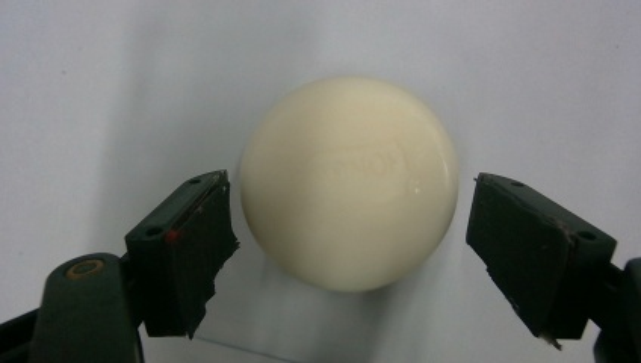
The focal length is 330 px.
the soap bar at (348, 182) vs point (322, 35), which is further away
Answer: Point (322, 35)
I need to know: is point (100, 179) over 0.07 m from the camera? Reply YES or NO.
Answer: YES
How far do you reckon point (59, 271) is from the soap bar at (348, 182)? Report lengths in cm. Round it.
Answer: 7 cm
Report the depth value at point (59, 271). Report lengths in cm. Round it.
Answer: 6 cm
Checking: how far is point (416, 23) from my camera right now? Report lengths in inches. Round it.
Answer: 5 in
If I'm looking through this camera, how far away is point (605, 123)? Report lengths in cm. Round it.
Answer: 12 cm
